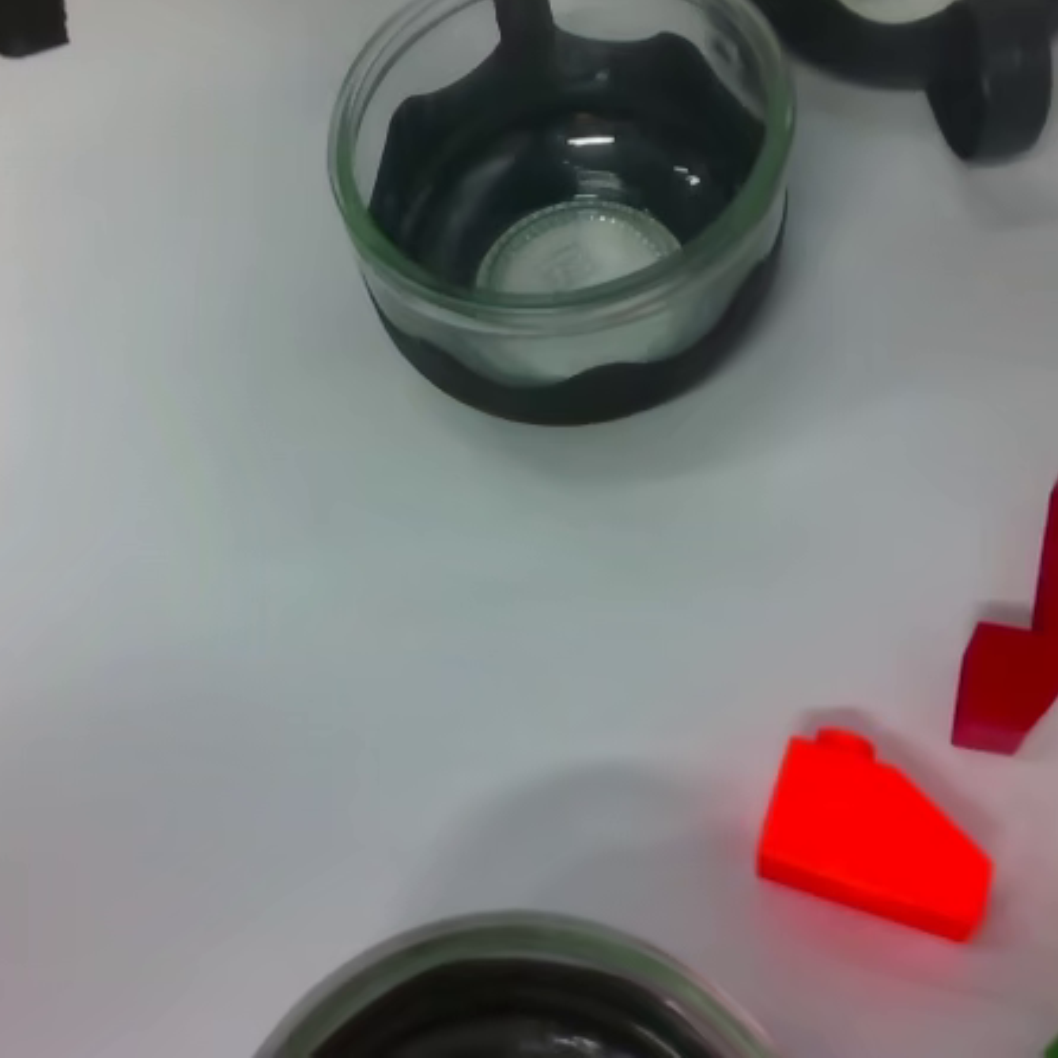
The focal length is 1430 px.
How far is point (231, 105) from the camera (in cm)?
31.6
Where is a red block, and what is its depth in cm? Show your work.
Location: (855, 838)
Opposite edges: (859, 909), (904, 776)
Size in the image = sqrt((904 - 859)**2 + (909 - 776)**2) = 140 px
Real size ~ 2.1 cm
Depth = focal length * real size / size in the image = 1430 * 2.1 / 140 = 21.4 cm
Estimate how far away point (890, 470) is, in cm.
25.0
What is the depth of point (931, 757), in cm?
22.9
